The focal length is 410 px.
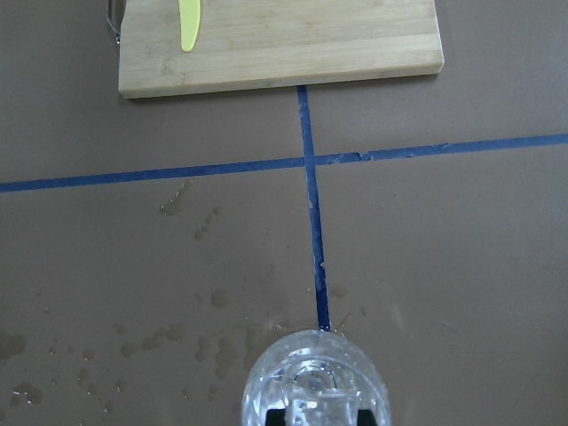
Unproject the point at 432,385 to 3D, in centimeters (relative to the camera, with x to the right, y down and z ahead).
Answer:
(12.8, 15.1, 35.6)

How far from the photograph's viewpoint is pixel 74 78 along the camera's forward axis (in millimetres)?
443

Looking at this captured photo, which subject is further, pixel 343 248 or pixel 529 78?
pixel 529 78

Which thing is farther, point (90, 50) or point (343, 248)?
point (90, 50)

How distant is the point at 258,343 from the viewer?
14.62 inches

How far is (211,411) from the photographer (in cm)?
36.0

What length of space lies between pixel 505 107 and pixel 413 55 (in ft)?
0.35

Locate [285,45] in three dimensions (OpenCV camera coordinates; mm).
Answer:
(0, -169, 417)

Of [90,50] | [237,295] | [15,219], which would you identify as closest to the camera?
[237,295]

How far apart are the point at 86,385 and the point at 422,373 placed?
0.30 metres

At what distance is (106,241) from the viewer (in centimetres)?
40.0

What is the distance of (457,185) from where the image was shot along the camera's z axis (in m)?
0.39

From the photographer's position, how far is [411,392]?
0.35 m

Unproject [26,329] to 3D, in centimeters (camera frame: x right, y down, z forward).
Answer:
(-24.4, 11.1, 38.5)

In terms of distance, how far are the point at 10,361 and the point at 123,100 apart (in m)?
0.28

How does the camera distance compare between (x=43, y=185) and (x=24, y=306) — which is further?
(x=43, y=185)

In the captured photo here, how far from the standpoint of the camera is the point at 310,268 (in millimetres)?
384

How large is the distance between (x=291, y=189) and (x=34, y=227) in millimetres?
259

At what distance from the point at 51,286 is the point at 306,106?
30.5 centimetres

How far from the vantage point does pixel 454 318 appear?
36.7 centimetres

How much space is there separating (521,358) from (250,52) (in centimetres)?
38.2

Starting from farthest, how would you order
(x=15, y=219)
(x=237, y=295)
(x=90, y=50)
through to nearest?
(x=90, y=50) > (x=15, y=219) > (x=237, y=295)

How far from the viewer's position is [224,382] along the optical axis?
0.36 meters
